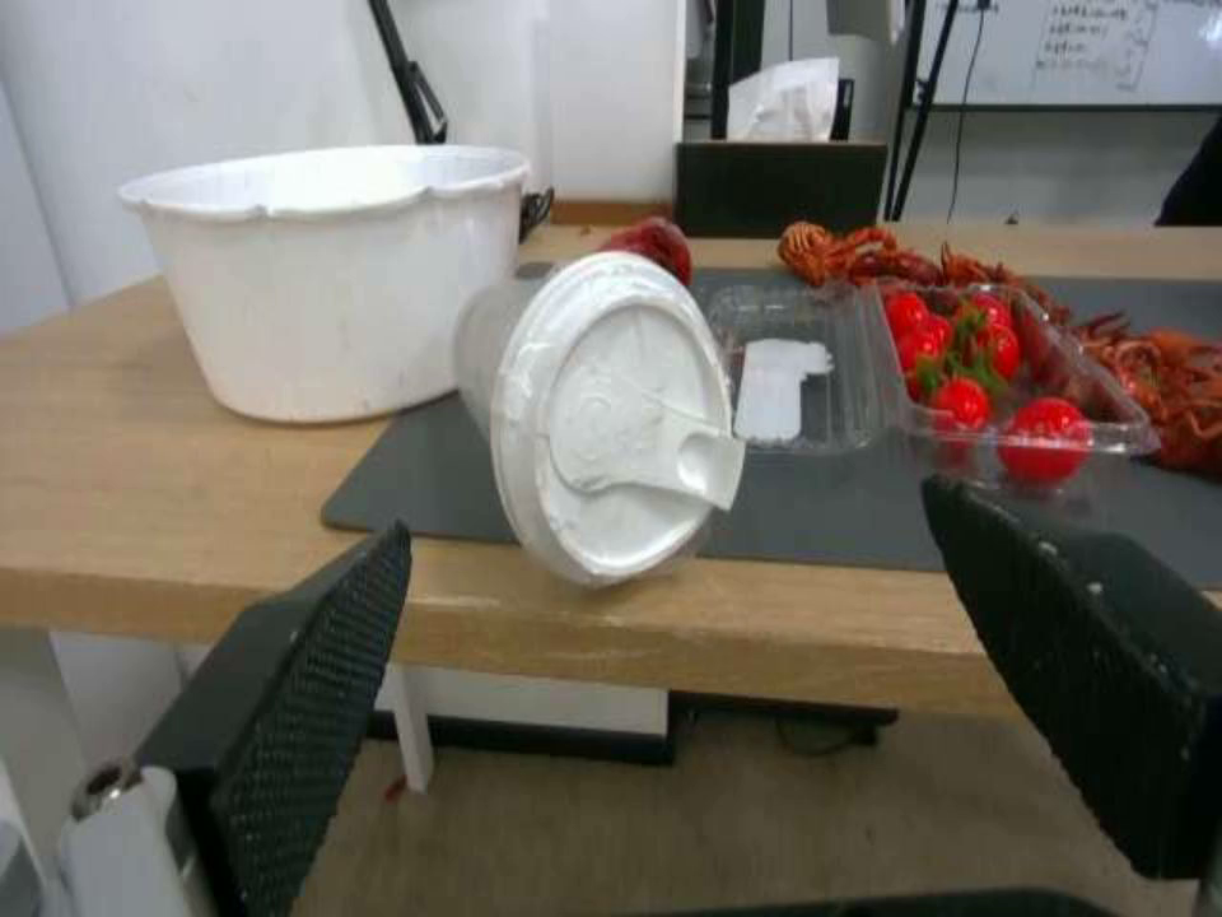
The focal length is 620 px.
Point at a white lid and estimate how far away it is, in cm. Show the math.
Position in the image: (618, 456)
Endpoints: (492, 455), (724, 378)
Size in the image = √((724 − 492)² + (455 − 378)²) = 244 px
True size ≈ 8.2 cm
Distance = focal length × true size / size in the image = 620 × 8.2 / 244 = 20.8 cm
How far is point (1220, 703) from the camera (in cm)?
6.2
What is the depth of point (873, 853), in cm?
101.4
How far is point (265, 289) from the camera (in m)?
0.301
